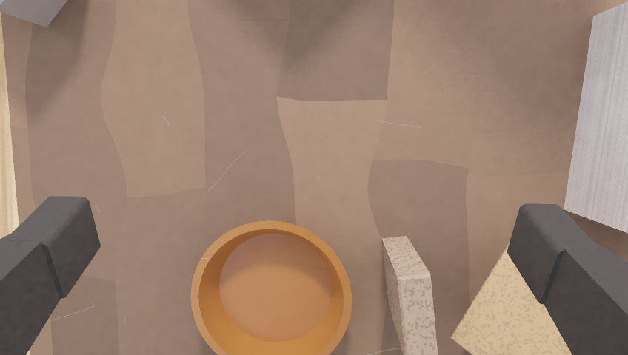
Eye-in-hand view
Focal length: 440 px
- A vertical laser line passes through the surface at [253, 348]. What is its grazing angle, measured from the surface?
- 25 deg
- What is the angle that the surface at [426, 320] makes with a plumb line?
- 90 deg
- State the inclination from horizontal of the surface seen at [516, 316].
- 38 deg
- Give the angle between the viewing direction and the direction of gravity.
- 7 deg
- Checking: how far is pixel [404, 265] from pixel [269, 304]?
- 6.9cm
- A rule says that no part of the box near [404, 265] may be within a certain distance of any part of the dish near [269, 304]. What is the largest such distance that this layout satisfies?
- 1.5cm
